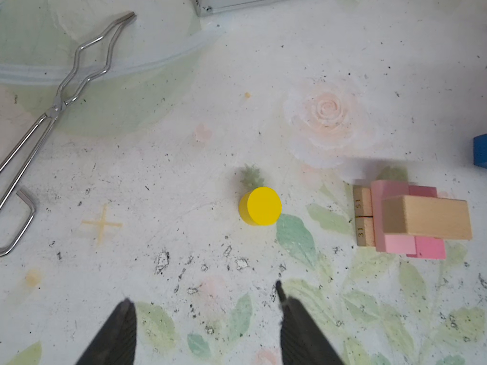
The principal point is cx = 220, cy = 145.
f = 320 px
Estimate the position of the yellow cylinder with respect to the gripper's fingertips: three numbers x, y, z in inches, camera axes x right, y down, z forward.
(1.7, 0.1, 6.9)
